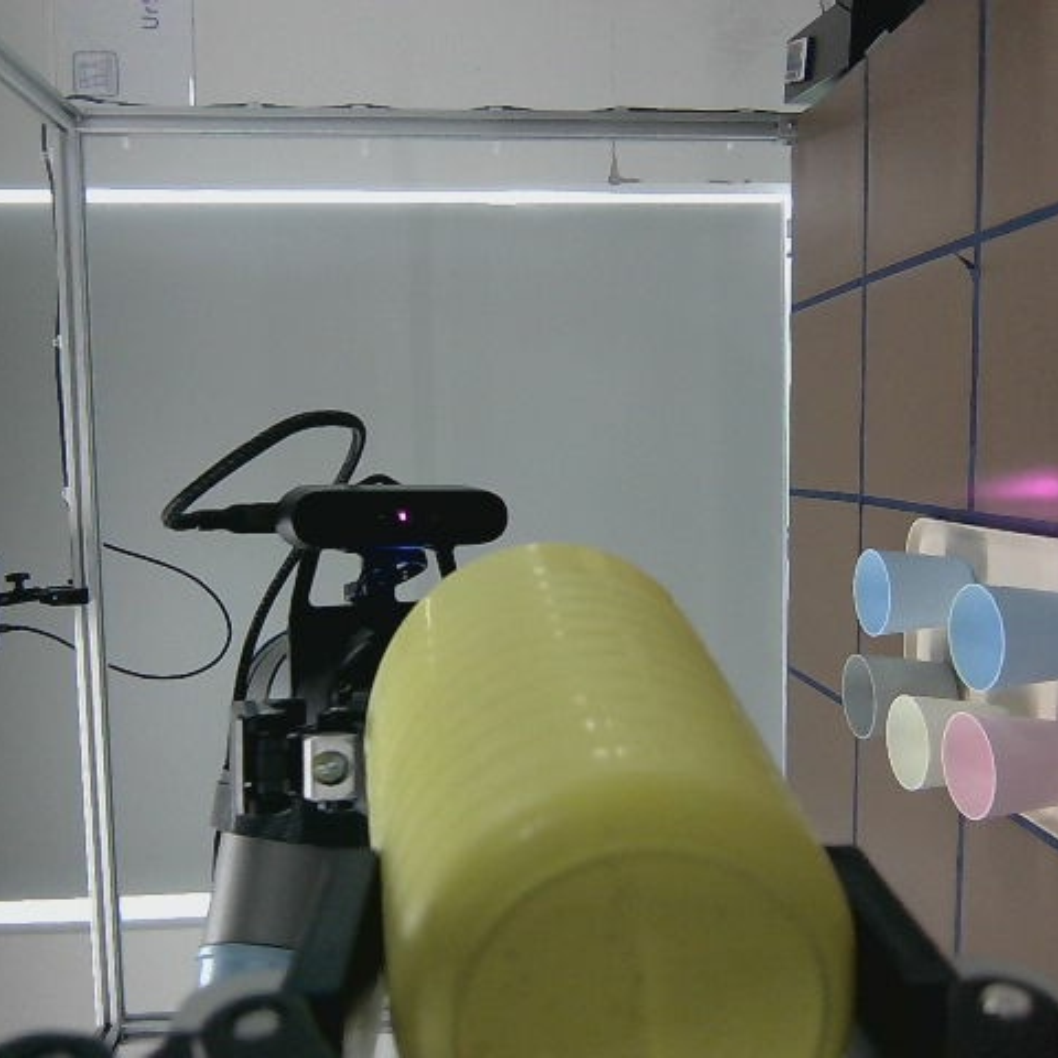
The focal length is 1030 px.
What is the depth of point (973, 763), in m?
0.763
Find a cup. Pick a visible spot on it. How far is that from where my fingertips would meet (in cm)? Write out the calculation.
Where the fingertips would meet: at (595, 898), depth ~ 16.0 cm
Cup: at (1012, 638), depth ~ 69.3 cm
Ahead = object depth - fingertip depth = 69.3 - 16.0 = 53.3 cm
Right of the fingertips ~ 32.1 cm
Down from the fingertips ~ 1.6 cm
Distance = sqrt(ahead**2 + right**2 + down**2) = sqrt(53.3**2 + 32.1**2 + 1.6**2) = 62.2 cm
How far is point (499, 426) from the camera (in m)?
2.136
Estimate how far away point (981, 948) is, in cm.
89.0
